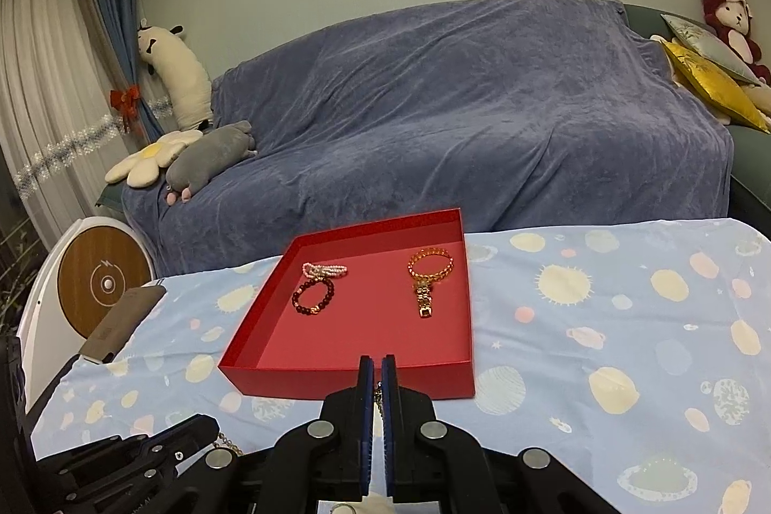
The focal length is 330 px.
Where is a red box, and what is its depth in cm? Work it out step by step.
Position in the image: (283, 352)
Edge pixels: (246, 315), (469, 302)
Apparent size = √((469 − 246)² + (315 − 302)²) = 223 px
Physical size ≈ 25.1 cm
Distance from the camera = focal length × physical size / apparent size = 330 × 25.1 / 223 = 37.1 cm
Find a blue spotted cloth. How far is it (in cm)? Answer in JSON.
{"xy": [643, 352], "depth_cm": 22.3}
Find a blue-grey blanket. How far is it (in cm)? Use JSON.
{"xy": [515, 111], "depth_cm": 86.7}
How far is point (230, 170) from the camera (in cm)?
119.1
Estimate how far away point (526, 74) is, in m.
0.94
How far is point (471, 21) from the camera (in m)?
0.98
